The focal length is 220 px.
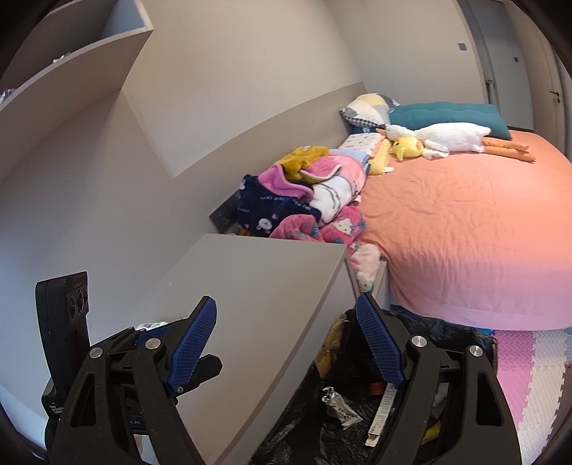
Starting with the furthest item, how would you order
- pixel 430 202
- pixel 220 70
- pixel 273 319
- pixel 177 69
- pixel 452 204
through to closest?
pixel 430 202
pixel 452 204
pixel 220 70
pixel 177 69
pixel 273 319

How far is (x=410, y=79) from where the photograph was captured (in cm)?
171.4

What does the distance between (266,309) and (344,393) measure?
0.995 ft

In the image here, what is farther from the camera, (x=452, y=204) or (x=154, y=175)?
(x=452, y=204)

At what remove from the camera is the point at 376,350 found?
85 millimetres

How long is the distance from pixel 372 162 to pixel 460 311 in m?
0.913

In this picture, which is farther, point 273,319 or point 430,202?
point 430,202

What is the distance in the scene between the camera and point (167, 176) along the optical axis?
0.582m

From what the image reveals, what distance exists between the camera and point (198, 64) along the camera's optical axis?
580mm

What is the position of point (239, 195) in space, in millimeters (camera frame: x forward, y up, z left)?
(731, 155, 161)

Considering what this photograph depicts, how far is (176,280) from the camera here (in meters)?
0.559

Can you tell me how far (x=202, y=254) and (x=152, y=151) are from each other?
353 millimetres

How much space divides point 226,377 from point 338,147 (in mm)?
1546

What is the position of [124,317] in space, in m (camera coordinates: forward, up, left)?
(0.488, -0.226, 0.476)

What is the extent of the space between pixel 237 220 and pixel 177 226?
0.237m

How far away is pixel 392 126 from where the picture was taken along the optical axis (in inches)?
50.70

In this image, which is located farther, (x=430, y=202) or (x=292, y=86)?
(x=292, y=86)

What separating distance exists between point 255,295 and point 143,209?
423 millimetres

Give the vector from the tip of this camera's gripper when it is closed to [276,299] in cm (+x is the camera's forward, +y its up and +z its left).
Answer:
(24.8, -6.6, 1.8)

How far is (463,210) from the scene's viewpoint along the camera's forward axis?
0.676m

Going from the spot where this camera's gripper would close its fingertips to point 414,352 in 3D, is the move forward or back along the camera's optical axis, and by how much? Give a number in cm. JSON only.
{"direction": "back", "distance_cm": 6.3}

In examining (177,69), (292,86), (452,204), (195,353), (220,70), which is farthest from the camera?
(292,86)

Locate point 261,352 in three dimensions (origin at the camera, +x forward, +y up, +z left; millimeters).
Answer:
(304, -170, 38)

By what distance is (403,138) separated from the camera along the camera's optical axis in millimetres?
1128

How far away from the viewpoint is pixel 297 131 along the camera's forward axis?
1071 mm

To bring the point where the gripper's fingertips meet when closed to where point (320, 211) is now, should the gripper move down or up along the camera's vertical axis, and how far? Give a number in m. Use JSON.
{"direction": "up", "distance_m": 0.127}

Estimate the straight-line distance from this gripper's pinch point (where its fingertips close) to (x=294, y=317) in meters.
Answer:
0.221
